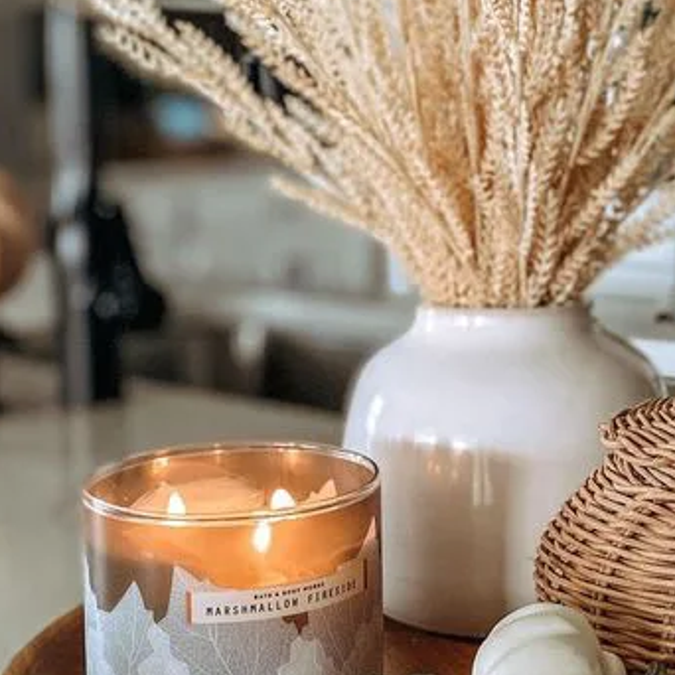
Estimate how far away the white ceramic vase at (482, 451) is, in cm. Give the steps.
Edge pixels: (484, 309), (484, 637)
Real size: about 13.5 cm
Size in pixels = 637 - 309 = 328 px
Focal length: about 1540 px
Depth = focal length * real size / size in pixels = 1540 * 13.5 / 328 = 63.4 cm
